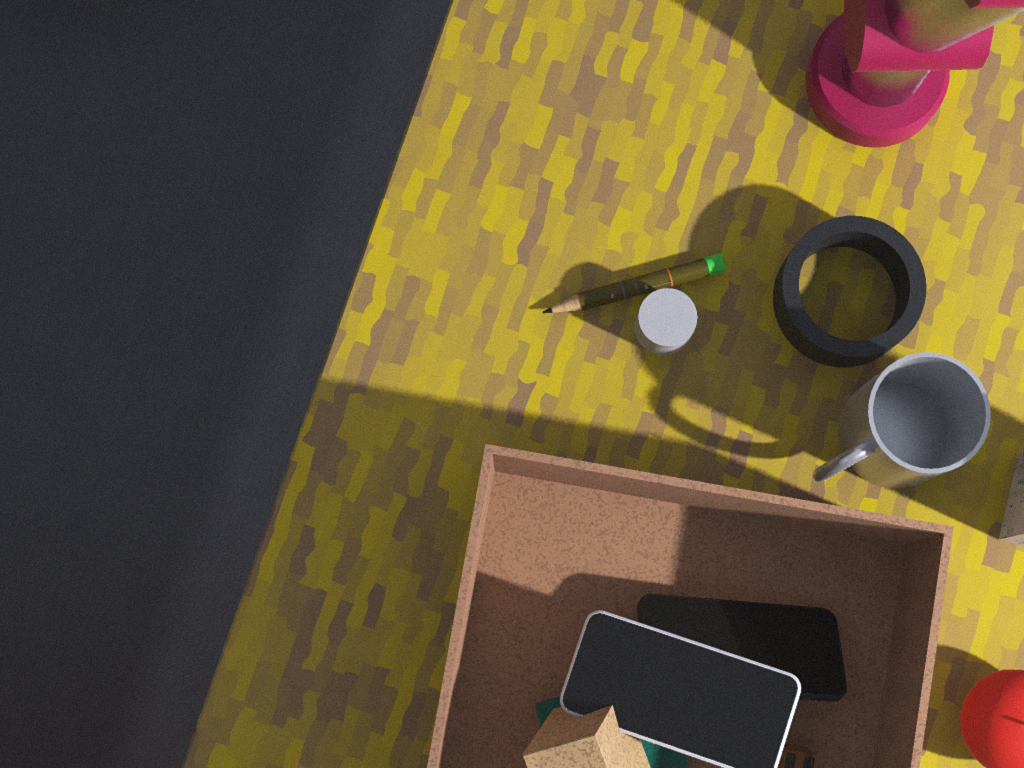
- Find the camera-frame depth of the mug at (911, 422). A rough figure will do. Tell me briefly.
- Roughly 1.3m.
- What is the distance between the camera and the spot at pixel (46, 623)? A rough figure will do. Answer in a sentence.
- The spot at pixel (46, 623) sits about 2.0m away.
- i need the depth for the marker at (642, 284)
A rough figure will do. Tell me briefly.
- Close to 1.3m.
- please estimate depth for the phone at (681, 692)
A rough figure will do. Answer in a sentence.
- I'd say 1.2m.
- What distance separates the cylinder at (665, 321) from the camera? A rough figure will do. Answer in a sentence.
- That's 1.2m.
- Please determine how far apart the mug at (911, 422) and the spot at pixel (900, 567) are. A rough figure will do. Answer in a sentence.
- That's roughly 0.1m.
